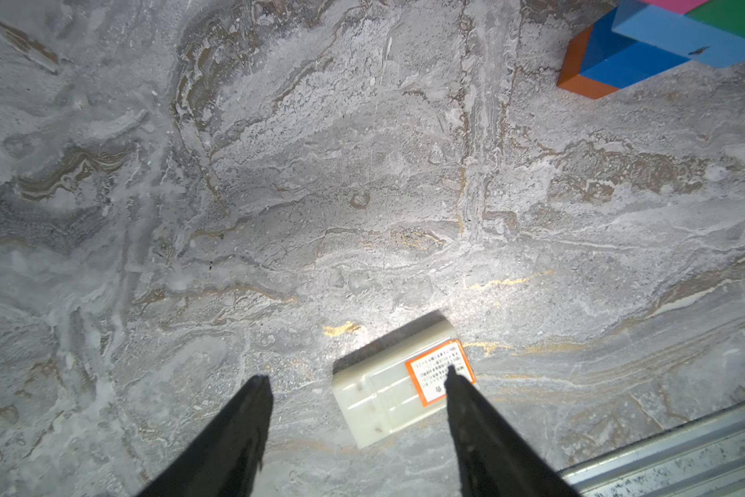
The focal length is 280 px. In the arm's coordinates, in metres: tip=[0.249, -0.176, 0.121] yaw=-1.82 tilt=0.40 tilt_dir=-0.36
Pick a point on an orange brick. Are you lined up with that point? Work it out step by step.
Orange brick: pixel (576, 83)
Spot straight below the gripper: (352, 296)
Offset right in the picture ≈ 0.154 m
Offset up in the picture ≈ 0.138 m
Picture right, in the arm's axes = (cos(yaw), sin(yaw)) = (cos(-1.82), sin(-1.82)) = (-0.247, -0.969)
Picture up, in the arm's axes = (-sin(yaw), cos(yaw)) = (0.969, -0.247)
Move = offset right × picture right + offset up × picture up = 0.154 × (-0.247, -0.969) + 0.138 × (0.969, -0.247) = (0.096, -0.183) m
Target = tip + move = (0.249, -0.176) + (0.096, -0.183) = (0.345, -0.359) m
Length of the move = √(0.096² + (-0.183)²) = 0.207 m
Lined up (within 0.02 m)? 0.207 ≥ 0.02, so no
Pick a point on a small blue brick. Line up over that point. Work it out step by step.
Small blue brick: pixel (620, 61)
Spot straight below the gripper: (352, 296)
Offset right in the picture ≈ 0.154 m
Offset up in the picture ≈ 0.137 m
Picture right, in the arm's axes = (cos(yaw), sin(yaw)) = (cos(-1.82), sin(-1.82)) = (-0.247, -0.969)
Picture up, in the arm's axes = (-sin(yaw), cos(yaw)) = (0.969, -0.247)
Move = offset right × picture right + offset up × picture up = 0.154 × (-0.247, -0.969) + 0.137 × (0.969, -0.247) = (0.095, -0.183) m
Target = tip + move = (0.249, -0.176) + (0.095, -0.183) = (0.344, -0.359) m
Length of the move = √(0.095² + (-0.183)²) = 0.206 m
Lined up before moving (within 0.02 m)? 0.206 ≥ 0.02, so no
